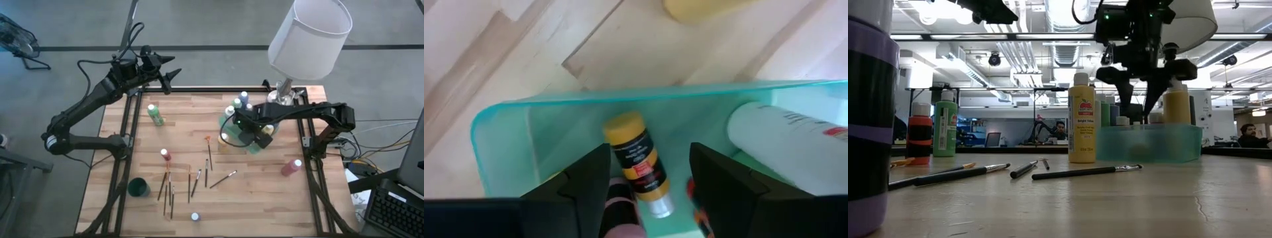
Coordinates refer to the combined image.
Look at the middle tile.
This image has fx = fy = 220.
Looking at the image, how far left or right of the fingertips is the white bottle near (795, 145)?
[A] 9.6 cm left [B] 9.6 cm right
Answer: [B] 9.6 cm right
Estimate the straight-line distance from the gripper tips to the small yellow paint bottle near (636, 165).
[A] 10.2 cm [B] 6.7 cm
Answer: [B] 6.7 cm
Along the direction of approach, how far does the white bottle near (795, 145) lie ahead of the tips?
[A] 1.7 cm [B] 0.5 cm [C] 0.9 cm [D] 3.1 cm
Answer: [D] 3.1 cm
